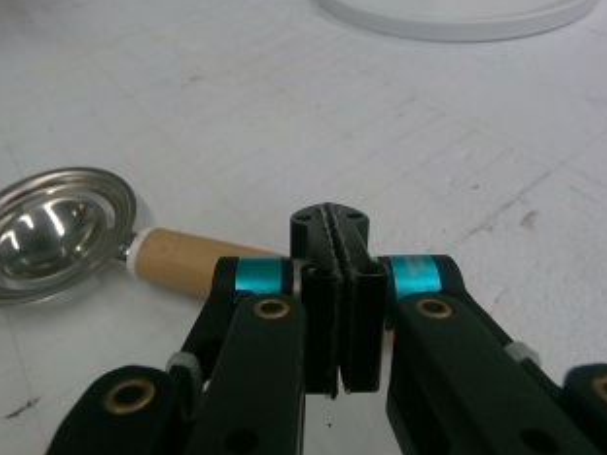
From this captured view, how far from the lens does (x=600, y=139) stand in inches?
7.79

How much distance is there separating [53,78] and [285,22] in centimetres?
16.3

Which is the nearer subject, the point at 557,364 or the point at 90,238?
the point at 557,364

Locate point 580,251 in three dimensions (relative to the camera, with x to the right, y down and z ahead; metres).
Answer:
(0.100, 0.009, 0.157)

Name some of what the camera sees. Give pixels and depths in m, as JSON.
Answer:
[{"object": "strainer", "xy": [43, 234], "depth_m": 0.169}]

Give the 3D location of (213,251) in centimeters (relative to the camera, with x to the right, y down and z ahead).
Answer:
(-3.1, 0.8, 14.5)

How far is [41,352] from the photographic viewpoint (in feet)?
0.467

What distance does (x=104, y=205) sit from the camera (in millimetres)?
179

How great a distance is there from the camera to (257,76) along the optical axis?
254mm

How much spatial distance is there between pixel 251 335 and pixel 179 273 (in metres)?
0.091

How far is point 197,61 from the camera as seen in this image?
27.1 centimetres

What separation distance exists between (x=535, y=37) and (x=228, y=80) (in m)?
0.190

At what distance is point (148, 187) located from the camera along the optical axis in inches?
7.68

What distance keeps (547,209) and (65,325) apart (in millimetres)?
189

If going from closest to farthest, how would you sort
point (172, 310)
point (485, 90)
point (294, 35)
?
point (172, 310), point (485, 90), point (294, 35)

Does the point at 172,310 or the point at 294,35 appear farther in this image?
the point at 294,35

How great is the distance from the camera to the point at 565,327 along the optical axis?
0.454 ft

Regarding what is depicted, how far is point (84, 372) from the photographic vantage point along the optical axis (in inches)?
5.40
